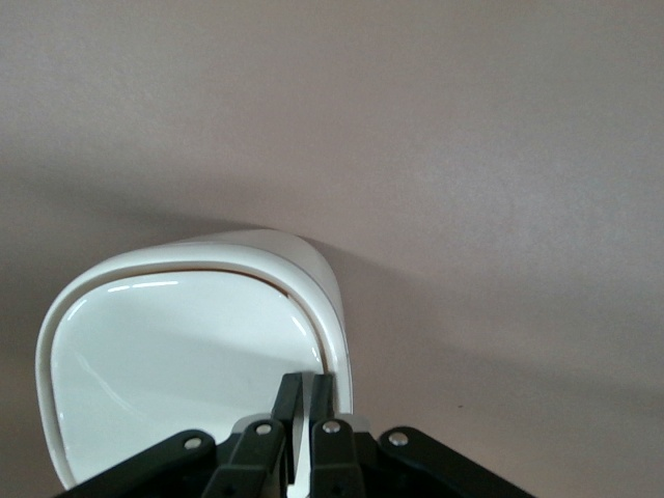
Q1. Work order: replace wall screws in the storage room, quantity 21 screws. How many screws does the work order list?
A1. The work order lists 21 screws.

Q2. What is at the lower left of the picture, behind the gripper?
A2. A glossy, rounded white object with a raised rim

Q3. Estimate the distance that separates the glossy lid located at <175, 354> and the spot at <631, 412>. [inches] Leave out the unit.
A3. 13.1

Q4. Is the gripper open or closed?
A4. Almost fully closed

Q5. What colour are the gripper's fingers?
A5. Black

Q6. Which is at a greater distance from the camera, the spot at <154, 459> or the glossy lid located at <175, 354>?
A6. glossy lid located at <175, 354>

